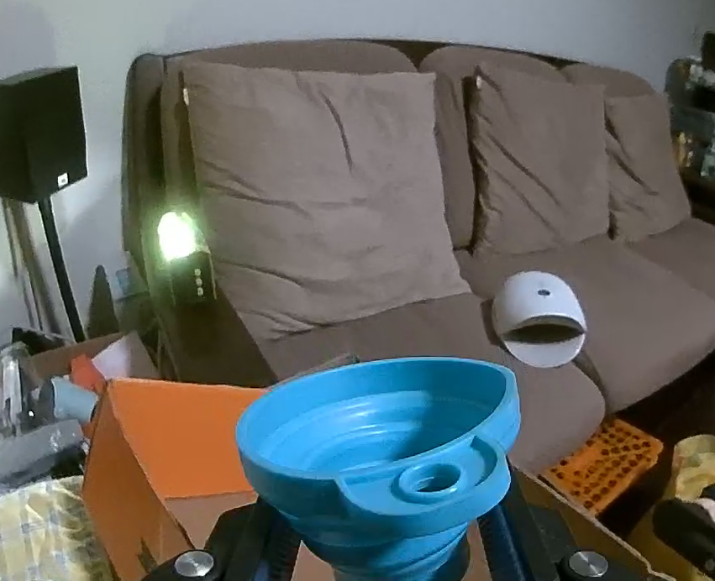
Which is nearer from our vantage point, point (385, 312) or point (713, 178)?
point (385, 312)

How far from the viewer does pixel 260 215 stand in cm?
89.2

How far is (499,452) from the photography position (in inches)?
3.35

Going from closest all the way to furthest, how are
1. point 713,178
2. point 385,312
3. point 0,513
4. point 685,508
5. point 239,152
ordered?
point 685,508 → point 0,513 → point 239,152 → point 385,312 → point 713,178

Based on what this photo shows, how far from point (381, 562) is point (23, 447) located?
2.223 ft

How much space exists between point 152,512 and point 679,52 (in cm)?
287.1

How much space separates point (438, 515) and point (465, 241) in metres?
1.212

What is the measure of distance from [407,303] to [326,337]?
0.195m

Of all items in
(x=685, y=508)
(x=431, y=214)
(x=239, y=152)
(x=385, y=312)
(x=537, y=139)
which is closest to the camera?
(x=685, y=508)

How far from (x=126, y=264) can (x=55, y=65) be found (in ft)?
1.538

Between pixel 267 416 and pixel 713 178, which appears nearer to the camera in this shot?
pixel 267 416

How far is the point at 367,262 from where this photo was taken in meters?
0.979

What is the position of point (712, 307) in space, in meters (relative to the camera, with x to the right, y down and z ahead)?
(0.918, 0.026, 1.124)

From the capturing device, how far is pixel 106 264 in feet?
3.592

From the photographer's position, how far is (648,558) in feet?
2.383

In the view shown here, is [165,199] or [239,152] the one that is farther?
[165,199]

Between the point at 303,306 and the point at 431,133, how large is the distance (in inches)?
19.75

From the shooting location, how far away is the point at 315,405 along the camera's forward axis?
12.3 cm

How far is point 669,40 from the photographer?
1.986m

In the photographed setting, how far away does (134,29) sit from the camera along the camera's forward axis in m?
0.938

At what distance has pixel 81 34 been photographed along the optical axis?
2.875ft

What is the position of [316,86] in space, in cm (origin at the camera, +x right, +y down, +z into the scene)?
(-8.4, -40.4, 97.3)

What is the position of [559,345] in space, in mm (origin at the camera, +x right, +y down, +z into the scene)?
(365, 96, 886)
